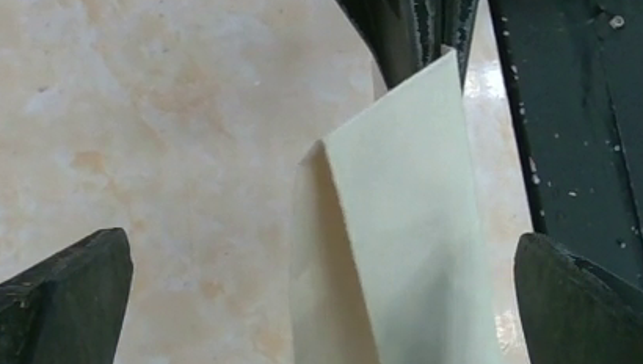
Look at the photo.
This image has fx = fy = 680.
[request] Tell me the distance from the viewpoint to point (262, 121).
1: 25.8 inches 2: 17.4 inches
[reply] 2
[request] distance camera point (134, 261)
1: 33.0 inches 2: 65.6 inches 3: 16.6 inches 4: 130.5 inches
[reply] 3
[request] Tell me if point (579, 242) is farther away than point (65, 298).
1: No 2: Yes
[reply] 2
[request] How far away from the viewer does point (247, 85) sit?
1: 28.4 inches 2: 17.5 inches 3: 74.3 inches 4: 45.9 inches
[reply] 2
